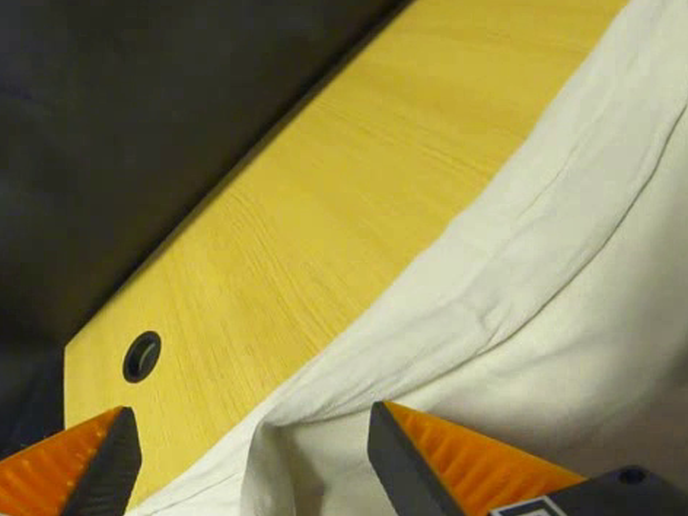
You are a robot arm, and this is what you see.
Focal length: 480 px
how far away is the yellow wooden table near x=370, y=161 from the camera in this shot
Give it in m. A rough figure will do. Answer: ~0.31 m
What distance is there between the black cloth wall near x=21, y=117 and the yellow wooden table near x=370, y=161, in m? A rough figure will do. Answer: ~0.27 m
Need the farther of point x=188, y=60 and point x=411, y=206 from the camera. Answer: point x=188, y=60
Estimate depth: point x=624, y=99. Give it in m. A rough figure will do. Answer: ~0.20 m
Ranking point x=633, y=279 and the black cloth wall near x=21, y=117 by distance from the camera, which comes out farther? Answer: the black cloth wall near x=21, y=117
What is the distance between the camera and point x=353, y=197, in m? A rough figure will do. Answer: ~0.31 m
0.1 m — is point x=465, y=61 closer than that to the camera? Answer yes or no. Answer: no
